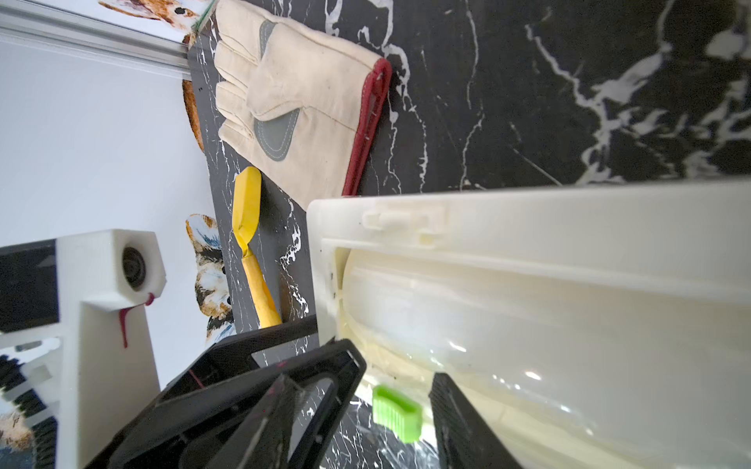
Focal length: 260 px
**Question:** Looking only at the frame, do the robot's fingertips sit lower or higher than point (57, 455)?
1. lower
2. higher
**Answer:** 2.

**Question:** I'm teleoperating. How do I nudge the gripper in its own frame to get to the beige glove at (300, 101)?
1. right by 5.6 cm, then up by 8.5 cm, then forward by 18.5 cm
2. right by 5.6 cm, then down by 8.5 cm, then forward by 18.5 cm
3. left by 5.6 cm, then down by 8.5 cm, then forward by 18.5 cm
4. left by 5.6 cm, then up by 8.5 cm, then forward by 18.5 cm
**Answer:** 4.

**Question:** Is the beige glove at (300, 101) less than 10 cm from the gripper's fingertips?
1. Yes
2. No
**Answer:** 2.

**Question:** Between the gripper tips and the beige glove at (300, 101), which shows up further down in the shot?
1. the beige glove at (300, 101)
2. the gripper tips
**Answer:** 2.

